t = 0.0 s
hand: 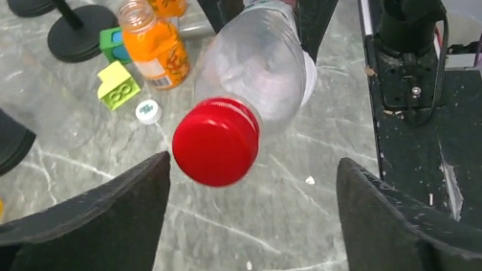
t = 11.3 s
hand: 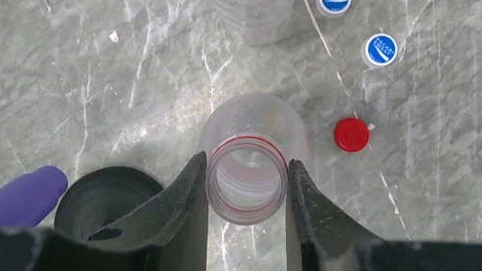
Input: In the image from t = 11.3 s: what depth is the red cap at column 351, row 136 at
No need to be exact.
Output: About 13 inches
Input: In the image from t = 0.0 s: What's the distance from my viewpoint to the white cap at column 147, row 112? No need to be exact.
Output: About 18 inches
